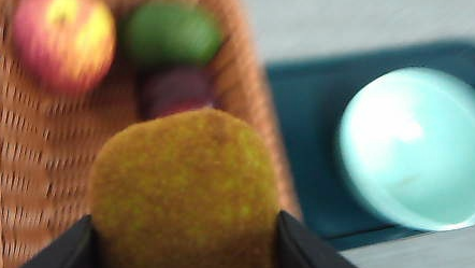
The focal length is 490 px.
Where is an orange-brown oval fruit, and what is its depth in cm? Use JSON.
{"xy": [183, 195], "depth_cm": 10.9}
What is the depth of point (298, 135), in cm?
41.1
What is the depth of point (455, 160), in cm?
39.6
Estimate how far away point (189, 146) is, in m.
0.115
